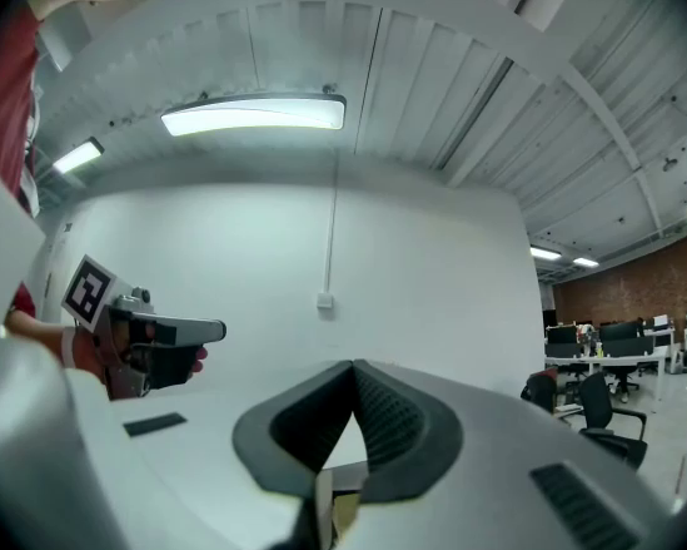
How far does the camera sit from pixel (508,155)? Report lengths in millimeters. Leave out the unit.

1200

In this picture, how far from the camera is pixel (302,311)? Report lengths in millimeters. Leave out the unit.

1130

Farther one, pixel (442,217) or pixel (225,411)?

pixel (442,217)

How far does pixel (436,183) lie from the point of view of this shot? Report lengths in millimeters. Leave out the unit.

1496

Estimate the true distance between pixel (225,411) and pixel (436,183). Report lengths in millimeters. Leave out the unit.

2356

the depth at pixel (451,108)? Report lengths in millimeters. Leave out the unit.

946

